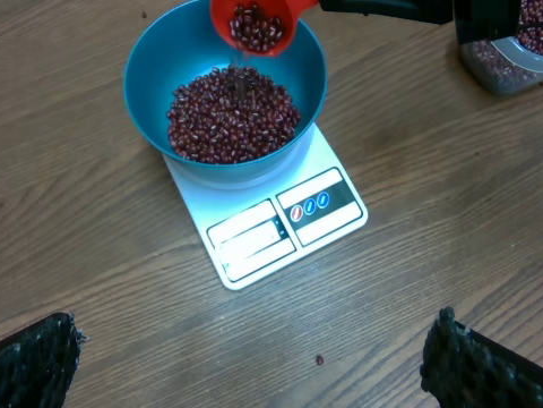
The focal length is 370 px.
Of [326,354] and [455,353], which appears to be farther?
[326,354]

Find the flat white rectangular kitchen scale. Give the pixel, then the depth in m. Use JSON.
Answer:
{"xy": [284, 221], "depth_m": 0.348}

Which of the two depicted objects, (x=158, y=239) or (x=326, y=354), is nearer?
(x=326, y=354)

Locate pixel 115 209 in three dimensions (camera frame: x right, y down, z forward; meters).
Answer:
(-0.159, 0.005, 0.369)

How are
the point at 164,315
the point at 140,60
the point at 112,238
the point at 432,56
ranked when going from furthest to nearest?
the point at 432,56 → the point at 112,238 → the point at 164,315 → the point at 140,60

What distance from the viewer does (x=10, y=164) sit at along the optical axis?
383 mm

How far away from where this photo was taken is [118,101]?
41.1 cm

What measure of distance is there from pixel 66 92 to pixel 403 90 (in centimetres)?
38.6

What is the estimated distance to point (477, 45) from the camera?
38.7cm

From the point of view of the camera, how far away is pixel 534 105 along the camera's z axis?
41.5 centimetres

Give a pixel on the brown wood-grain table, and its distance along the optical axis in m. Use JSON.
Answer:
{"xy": [29, 204], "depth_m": 0.369}

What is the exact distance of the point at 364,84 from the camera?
422 mm

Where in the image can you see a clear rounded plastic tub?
(539, 40)

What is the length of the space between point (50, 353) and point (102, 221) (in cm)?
30.7

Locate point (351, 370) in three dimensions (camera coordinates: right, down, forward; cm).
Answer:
(7.0, 14.6, 32.4)

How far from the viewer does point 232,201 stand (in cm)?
34.9

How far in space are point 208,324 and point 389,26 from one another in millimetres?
399

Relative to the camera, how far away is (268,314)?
33.8 cm

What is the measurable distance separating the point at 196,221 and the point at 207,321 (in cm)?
9.2

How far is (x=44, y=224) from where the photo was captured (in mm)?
362
